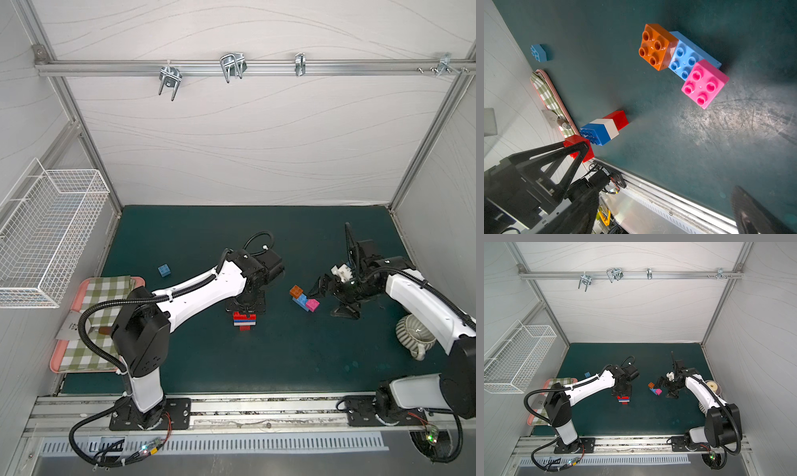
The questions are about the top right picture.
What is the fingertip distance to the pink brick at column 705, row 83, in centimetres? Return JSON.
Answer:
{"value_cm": 9.7}
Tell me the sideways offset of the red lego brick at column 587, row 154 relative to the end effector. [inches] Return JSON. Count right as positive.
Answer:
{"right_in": -5.0}
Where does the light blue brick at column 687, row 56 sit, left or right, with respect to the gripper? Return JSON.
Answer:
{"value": "right"}
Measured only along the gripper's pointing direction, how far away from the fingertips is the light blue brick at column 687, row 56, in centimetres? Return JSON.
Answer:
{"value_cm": 9.7}
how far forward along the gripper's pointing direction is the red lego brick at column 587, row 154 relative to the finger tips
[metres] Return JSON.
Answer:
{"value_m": 0.125}
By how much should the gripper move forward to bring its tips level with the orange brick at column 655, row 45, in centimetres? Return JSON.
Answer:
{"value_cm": 9.1}
